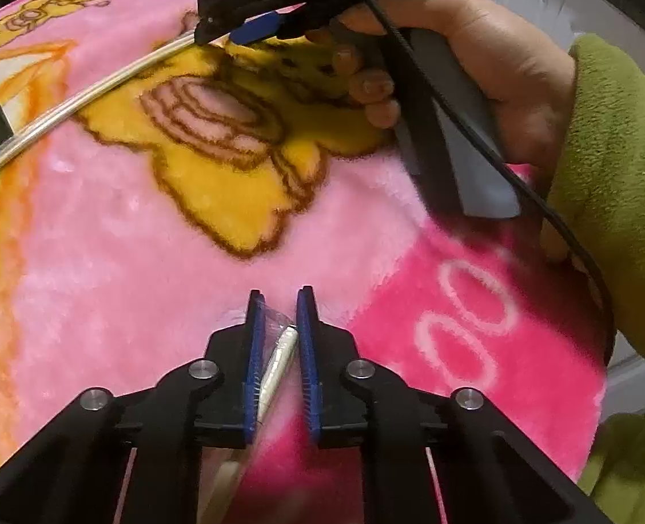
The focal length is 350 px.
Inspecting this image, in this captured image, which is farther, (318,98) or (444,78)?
(318,98)

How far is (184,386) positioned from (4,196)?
155 millimetres

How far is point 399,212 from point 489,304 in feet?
0.19

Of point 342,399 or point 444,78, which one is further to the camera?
point 444,78

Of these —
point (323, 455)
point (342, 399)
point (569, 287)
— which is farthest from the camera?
point (569, 287)

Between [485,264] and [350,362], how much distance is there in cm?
9.7

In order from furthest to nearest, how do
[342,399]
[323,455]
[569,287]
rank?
[569,287] > [323,455] > [342,399]

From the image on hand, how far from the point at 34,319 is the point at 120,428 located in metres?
0.08

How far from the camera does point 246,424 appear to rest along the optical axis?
66 mm

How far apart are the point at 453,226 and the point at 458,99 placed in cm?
5.9

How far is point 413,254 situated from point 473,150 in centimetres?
5.0

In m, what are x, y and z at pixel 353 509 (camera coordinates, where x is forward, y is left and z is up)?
(0.095, -0.013, -0.082)

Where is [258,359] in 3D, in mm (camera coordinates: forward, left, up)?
(88, 16, -25)

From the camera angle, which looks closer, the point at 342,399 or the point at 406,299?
the point at 342,399

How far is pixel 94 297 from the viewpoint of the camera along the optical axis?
11.5cm

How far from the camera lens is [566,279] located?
0.504 ft

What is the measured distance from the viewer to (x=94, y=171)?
14.3cm

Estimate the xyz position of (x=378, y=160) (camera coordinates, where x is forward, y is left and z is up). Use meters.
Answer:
(0.173, -0.030, 0.051)

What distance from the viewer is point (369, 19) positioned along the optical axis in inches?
4.96

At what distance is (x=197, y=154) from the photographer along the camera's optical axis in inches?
6.21

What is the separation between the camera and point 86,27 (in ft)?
0.72

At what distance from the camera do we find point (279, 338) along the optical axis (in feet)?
0.39

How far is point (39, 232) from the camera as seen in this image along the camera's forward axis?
121 millimetres
